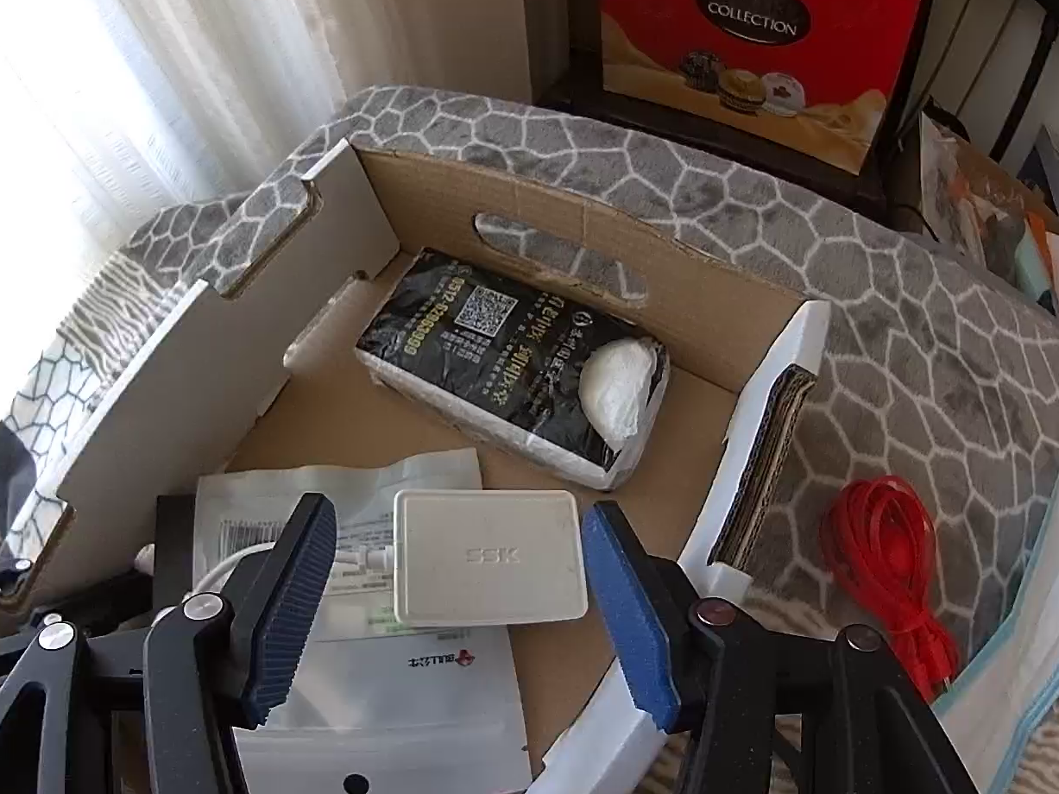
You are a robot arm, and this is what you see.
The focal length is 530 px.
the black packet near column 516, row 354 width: 55 millimetres
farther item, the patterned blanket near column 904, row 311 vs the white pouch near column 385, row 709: the patterned blanket
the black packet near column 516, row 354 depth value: 173 millimetres
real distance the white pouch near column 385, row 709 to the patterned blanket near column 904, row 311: 262 millimetres
